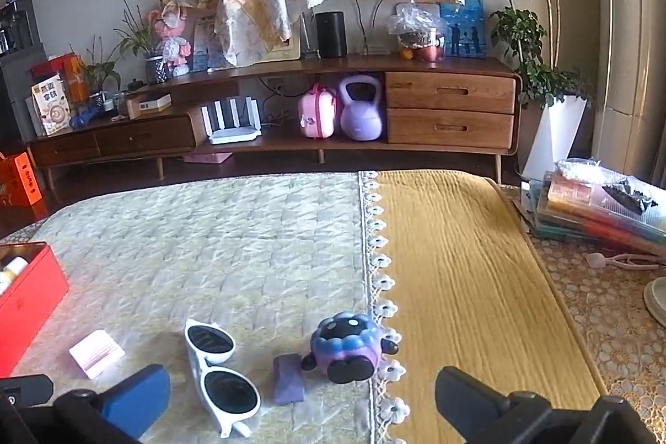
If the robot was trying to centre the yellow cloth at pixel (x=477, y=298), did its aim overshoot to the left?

yes

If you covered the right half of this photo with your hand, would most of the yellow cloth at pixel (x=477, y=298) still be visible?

no

